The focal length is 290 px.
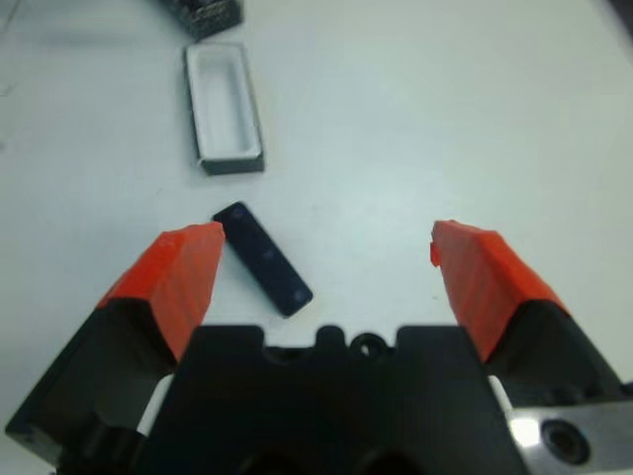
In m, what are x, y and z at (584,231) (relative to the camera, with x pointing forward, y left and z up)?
(0.287, -0.253, 0.025)

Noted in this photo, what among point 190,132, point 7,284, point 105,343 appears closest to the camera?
point 105,343

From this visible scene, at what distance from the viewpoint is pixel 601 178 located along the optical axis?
12.13 inches

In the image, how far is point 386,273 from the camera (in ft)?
0.763

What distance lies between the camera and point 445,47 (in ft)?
1.008

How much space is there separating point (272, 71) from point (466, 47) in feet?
0.707

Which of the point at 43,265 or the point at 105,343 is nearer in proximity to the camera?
the point at 105,343

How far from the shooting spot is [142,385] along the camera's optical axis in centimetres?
7.5

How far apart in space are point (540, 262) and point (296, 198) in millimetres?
227

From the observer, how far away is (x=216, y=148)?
8.12 inches

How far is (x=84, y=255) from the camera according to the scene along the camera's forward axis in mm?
191

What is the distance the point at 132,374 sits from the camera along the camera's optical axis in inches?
2.79

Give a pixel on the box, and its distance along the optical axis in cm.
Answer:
(225, 104), 21.7 cm

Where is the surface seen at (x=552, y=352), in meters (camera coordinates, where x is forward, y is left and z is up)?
(0.065, -0.050, -0.021)

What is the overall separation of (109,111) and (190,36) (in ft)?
0.310

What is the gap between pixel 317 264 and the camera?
0.731 ft

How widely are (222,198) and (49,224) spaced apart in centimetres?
11.0

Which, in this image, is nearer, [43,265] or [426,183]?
[43,265]
